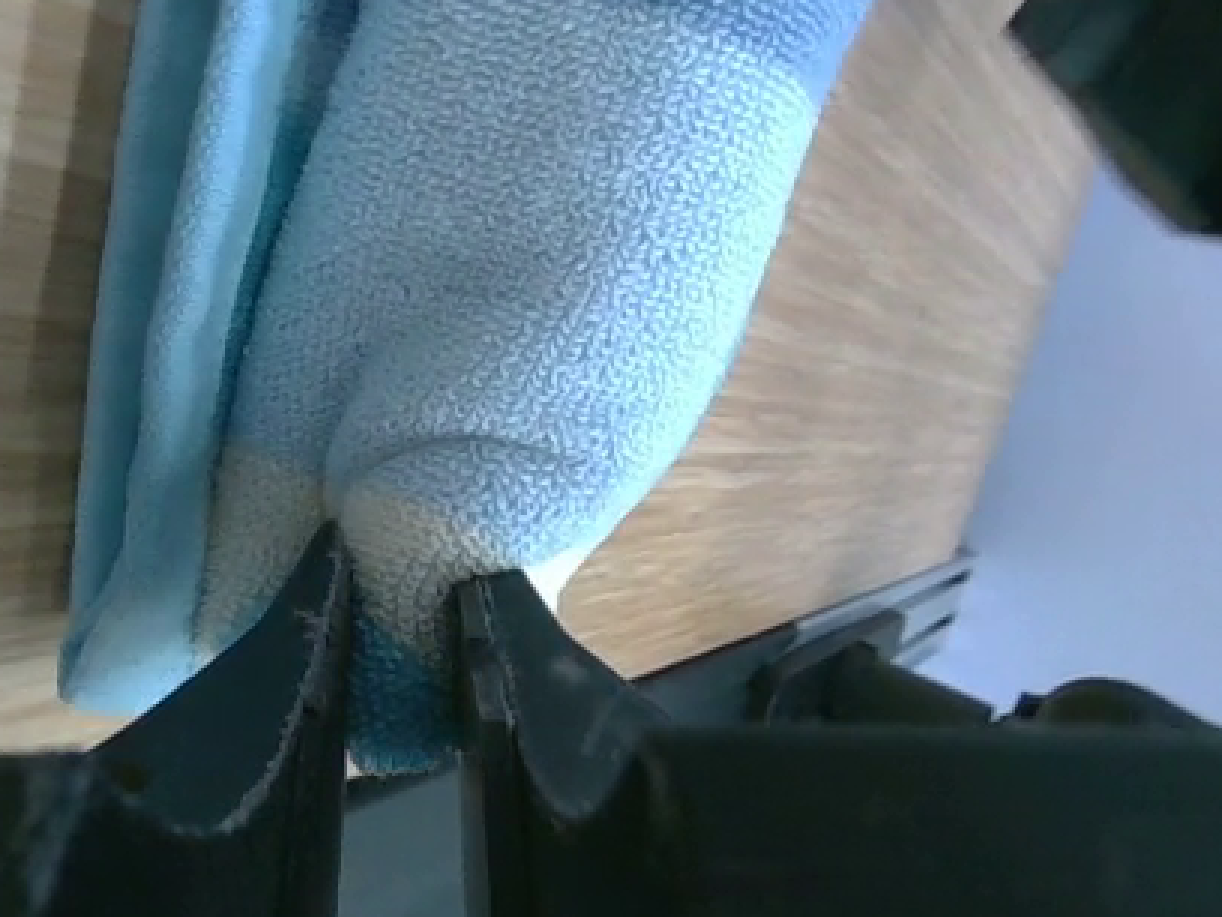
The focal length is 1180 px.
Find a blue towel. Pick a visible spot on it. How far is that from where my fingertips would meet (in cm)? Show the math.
Where the fingertips would meet: at (410, 567), depth ≈ 14.9 cm
Blue towel: at (516, 49), depth ≈ 12.1 cm
Forward = object depth - fingertip depth = 12.1 - 14.9 = -2.8 cm
Right of the fingertips ≈ 1.2 cm
Down from the fingertips ≈ -5.7 cm
Distance = √(forward² + right² + down²) = √((-2.8)² + 1.2² + (-5.7)²) = 6.5 cm
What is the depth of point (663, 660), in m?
0.330
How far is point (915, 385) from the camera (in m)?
0.453
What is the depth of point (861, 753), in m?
0.035
